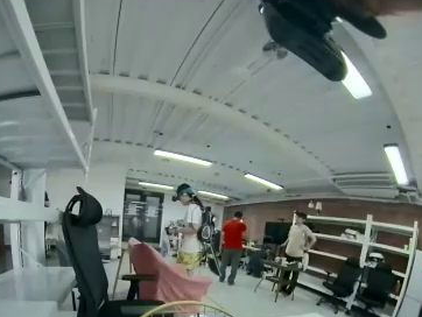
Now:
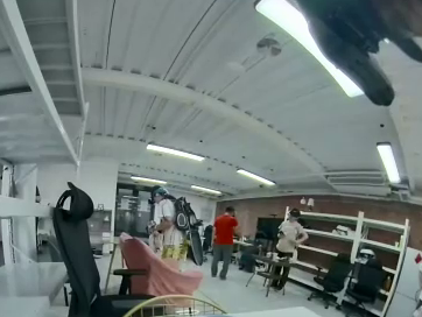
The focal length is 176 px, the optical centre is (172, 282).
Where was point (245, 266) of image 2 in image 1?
[253, 271]
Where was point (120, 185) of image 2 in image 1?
[128, 191]
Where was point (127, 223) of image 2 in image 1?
[135, 228]
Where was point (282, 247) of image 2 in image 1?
[291, 252]
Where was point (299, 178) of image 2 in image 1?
[306, 182]
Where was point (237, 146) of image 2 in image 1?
[244, 150]
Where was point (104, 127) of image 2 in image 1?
[112, 133]
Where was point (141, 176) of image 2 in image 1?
[149, 182]
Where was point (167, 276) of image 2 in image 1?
[175, 282]
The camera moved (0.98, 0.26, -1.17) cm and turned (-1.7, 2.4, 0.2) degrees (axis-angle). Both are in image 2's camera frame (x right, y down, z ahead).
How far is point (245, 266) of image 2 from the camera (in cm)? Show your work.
In image 1: (253, 271)
Lens distortion: small
Without the rotation = (253, 271) rotated by (1.7, -2.4, -0.2) degrees = (244, 266)
Parallax in x = 244 - 245 = -1 px, too small to triangulate
Depth ≈ 474.7 cm
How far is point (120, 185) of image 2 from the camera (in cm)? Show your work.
In image 1: (128, 191)
Lens distortion: too large to triangulate
Depth ≈ 456.8 cm
